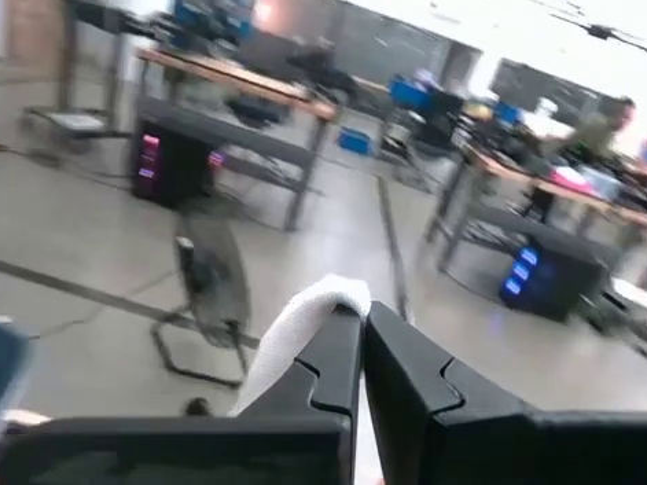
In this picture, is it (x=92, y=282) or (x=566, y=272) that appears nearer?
(x=92, y=282)

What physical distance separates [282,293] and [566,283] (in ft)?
6.282

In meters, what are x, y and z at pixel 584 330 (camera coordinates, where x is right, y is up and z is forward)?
(1.786, -0.601, 3.027)

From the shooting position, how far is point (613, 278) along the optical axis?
10.576 feet

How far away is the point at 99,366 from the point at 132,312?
33.1cm

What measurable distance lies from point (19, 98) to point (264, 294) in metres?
3.177

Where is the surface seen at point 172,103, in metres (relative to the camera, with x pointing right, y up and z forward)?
(-1.011, 0.930, 2.975)

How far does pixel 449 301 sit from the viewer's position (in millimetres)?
2790

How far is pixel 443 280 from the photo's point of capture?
10.003ft

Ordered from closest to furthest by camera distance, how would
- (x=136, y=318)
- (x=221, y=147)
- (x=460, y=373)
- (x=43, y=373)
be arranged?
(x=460, y=373) < (x=43, y=373) < (x=136, y=318) < (x=221, y=147)

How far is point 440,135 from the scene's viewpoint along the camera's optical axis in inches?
170.62

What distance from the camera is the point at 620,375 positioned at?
2590 millimetres

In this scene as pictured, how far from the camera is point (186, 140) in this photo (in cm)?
267.1

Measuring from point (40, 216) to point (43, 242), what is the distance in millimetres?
268

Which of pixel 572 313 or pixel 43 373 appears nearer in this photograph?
pixel 43 373

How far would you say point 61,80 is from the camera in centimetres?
338.2

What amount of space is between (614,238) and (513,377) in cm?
169.9

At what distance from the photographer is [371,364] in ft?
0.283

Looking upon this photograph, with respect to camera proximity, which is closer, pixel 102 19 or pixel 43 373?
pixel 43 373

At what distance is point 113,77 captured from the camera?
3186 millimetres

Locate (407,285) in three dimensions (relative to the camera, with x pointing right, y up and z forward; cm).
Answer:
(53.2, -26.9, 283.0)

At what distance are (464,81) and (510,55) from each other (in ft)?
1.386

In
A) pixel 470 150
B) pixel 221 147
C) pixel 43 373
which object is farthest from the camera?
pixel 470 150
